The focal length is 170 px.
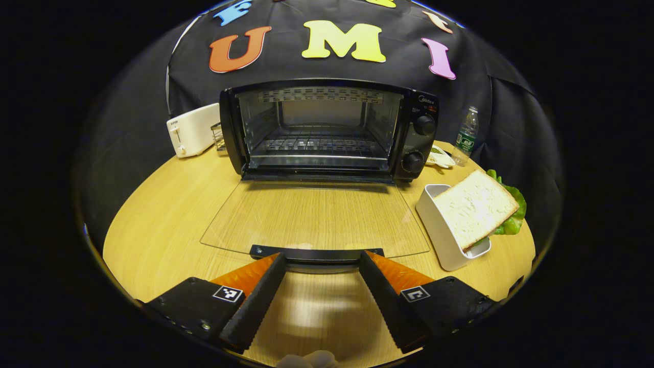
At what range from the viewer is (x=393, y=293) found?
0.07 m

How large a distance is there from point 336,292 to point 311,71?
0.69 metres

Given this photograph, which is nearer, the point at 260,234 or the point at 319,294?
the point at 319,294

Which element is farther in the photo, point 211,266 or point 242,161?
point 242,161

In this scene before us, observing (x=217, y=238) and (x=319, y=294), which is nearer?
(x=319, y=294)

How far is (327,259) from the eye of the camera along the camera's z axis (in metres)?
0.15

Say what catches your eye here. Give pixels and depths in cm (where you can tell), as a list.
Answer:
- dark handle [317,253]: 15.5 cm
- oven door [314,217]: 22.6 cm
- white container [442,230]: 16.0 cm
- water bottle [466,135]
- white toaster [191,130]: 31.5 cm
- electric oven [327,130]

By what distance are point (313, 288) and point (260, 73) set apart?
724mm

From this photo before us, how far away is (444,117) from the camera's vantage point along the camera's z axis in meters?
0.53

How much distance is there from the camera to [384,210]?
238 millimetres

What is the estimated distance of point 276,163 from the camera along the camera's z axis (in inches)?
10.67

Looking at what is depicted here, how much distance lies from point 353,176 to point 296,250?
0.16 m

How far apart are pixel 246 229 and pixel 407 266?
8.73 inches

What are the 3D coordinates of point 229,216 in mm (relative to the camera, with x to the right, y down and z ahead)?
(-147, 53, 218)

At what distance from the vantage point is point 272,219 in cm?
22.0

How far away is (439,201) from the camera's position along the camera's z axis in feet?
0.68

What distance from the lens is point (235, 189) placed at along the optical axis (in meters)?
0.27

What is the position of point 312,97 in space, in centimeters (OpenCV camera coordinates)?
(-1.8, -14.8, 20.4)
